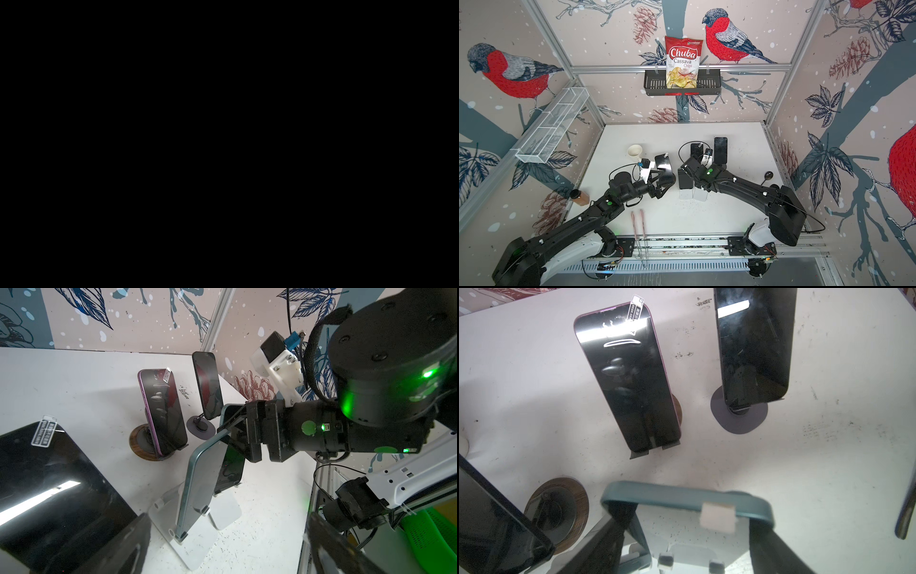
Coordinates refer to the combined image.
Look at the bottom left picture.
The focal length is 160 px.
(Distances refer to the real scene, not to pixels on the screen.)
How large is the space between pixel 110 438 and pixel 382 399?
15.12 inches

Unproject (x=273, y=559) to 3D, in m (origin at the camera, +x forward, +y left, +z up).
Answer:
(0.297, -0.084, -0.229)

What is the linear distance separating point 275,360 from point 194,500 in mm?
192

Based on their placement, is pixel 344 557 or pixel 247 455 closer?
pixel 344 557

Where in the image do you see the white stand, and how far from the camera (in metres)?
(188, 545), 0.245 metres

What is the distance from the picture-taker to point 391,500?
30.3 centimetres

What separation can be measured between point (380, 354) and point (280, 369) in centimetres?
12.2

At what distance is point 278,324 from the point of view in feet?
2.078

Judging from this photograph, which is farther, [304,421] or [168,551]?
[168,551]

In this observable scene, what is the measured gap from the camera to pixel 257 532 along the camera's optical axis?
1.050 feet

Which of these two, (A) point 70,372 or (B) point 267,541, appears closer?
(B) point 267,541

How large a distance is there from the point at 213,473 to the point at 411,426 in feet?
0.642

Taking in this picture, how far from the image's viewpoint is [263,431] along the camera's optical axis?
0.183 meters

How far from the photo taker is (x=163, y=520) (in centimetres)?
25.4

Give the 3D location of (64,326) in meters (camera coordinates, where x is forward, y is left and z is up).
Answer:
(0.412, 0.419, 0.242)

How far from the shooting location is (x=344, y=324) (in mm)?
113

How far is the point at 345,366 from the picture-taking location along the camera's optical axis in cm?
10.0

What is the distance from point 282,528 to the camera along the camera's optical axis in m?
0.352
